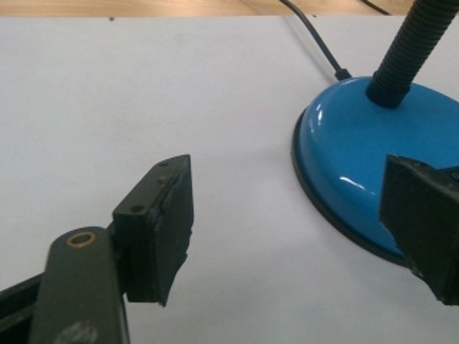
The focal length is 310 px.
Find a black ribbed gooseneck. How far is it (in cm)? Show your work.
Pixel: (431, 15)
Endpoints: (396, 37), (426, 56)
Size in the image = √((426 - 396)² + (56 - 37)²) = 36 px
Physical size ≈ 2.0 cm
Distance = focal length · physical size / size in the image = 310 · 2.0 / 36 = 17.2 cm
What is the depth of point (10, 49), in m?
0.22
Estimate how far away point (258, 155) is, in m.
0.19
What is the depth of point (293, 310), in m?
0.13
